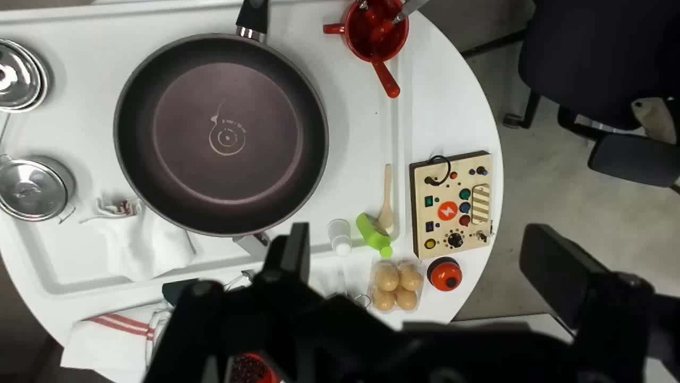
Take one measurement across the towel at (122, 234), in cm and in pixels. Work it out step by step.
Real span ≈ 15.8 cm
Endpoints: (94, 215), (173, 269)
Span in pixels = √((173 − 94)² + (269 − 215)²) = 96 px
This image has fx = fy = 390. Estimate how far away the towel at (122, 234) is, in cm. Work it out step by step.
Depth = focal length × real span / span in pixels = 390 × 15.8 / 96 = 64.2 cm
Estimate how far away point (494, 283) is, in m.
1.818
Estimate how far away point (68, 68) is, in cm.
56.0
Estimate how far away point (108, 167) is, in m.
0.626
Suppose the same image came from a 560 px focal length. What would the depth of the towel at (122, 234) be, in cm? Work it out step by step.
Depth = focal length × real span / span in pixels = 560 × 15.8 / 96 = 92.2 cm
